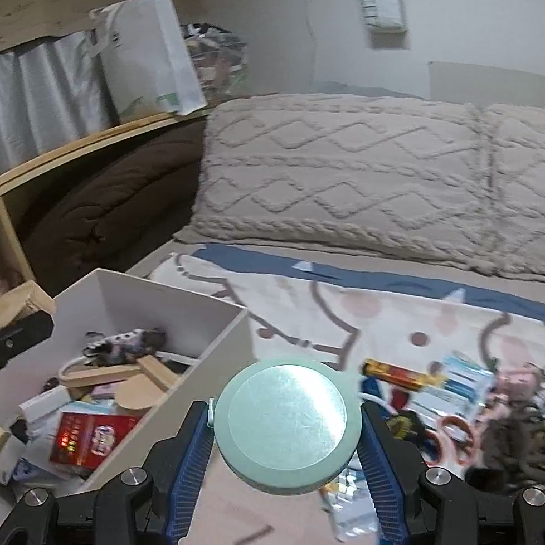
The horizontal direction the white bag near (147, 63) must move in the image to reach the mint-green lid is right.
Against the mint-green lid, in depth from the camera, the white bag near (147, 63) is farther.
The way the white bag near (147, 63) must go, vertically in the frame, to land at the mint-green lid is down.
